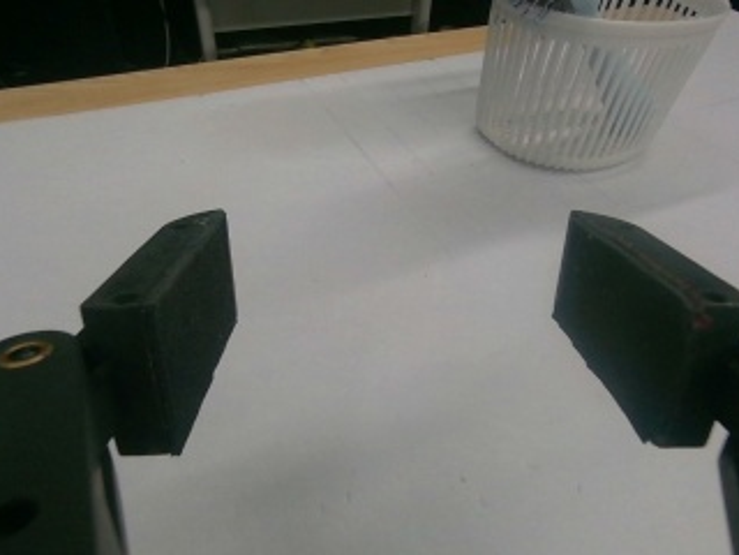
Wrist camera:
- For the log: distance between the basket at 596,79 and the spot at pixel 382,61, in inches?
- My estimate is 9.6 in.
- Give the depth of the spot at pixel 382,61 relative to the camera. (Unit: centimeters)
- Its depth is about 47.1 cm.
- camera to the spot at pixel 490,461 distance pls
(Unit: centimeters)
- Somewhere near 18.7 cm.
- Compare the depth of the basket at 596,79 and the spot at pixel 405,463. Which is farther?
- Looks like the basket at 596,79.
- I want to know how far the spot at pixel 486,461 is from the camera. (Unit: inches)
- Looks like 7.4 in.
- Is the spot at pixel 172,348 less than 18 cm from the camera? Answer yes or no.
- yes
